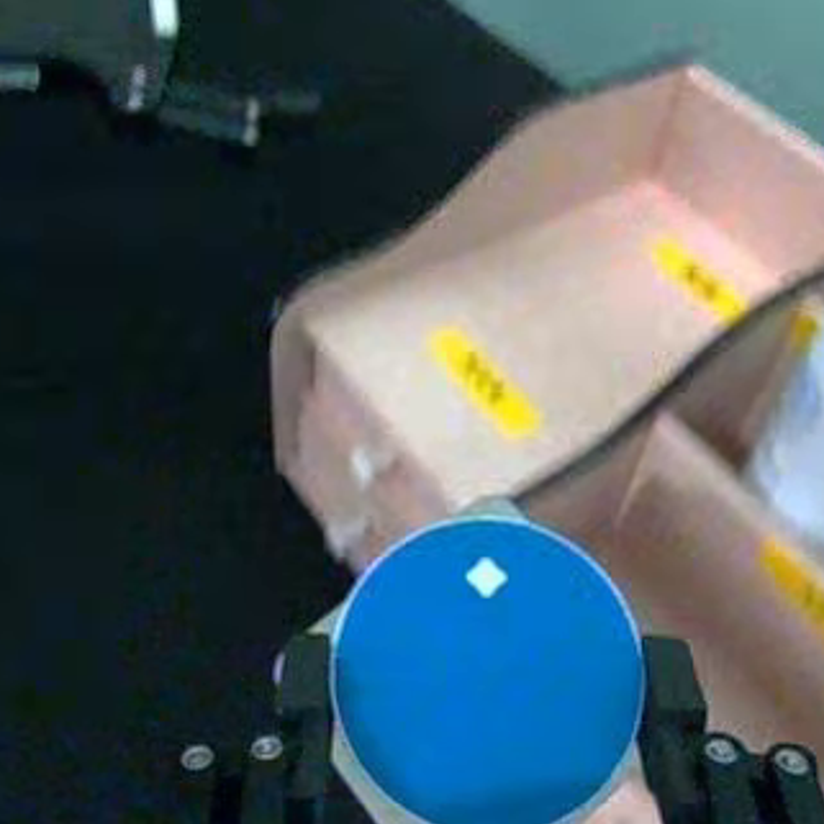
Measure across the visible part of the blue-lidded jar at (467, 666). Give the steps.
Physical size ≈ 4.8 cm
Opposite edges: (384, 553), (579, 818)
Size in pixels = √((579 - 384)² + (818 - 553)²) = 329 px
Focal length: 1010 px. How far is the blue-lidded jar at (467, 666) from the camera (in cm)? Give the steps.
Distance from the camera = focal length × physical size / size in pixels = 1010 × 4.8 / 329 = 14.7 cm
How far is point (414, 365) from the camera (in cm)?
34.1
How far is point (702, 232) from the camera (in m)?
0.409
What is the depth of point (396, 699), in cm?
15.1
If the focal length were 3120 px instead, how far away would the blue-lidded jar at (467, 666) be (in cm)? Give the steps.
Distance from the camera = focal length × physical size / size in pixels = 3120 × 4.8 / 329 = 45.5 cm
